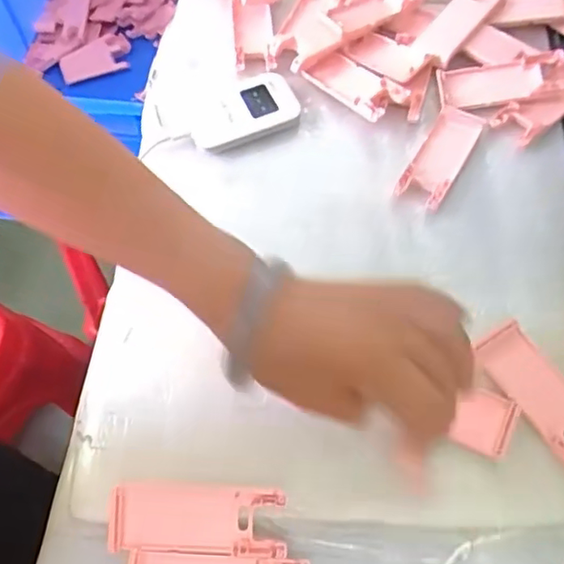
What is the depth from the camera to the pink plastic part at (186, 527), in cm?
35.2
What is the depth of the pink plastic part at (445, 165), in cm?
49.0
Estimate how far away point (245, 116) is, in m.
0.507
